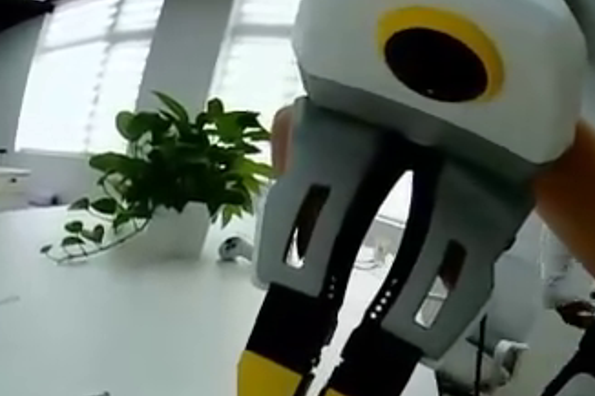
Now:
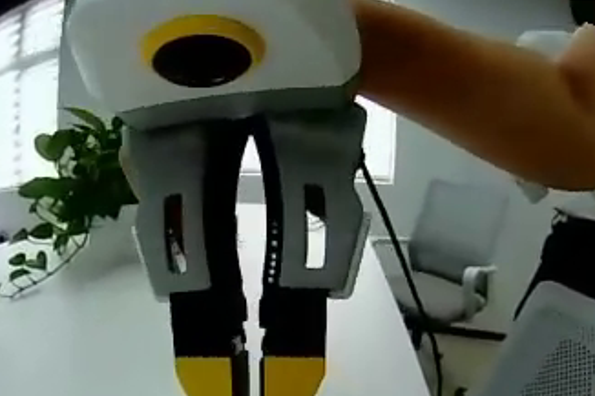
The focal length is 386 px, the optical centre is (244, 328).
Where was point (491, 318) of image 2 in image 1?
[514, 395]
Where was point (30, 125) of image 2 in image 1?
[108, 99]
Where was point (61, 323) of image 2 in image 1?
[104, 300]
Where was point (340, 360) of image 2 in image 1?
out of view
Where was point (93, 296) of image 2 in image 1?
[141, 282]
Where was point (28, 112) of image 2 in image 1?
[109, 86]
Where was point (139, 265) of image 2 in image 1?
[191, 263]
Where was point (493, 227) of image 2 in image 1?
[535, 306]
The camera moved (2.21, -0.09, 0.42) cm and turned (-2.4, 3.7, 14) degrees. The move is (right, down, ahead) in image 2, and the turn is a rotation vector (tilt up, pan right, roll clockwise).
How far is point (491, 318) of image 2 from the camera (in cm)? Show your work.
In image 1: (514, 395)
Lens distortion: too large to triangulate
Depth ≈ 211.8 cm
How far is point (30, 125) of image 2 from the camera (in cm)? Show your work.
In image 1: (108, 99)
Lens distortion: too large to triangulate
Depth ≈ 259.9 cm
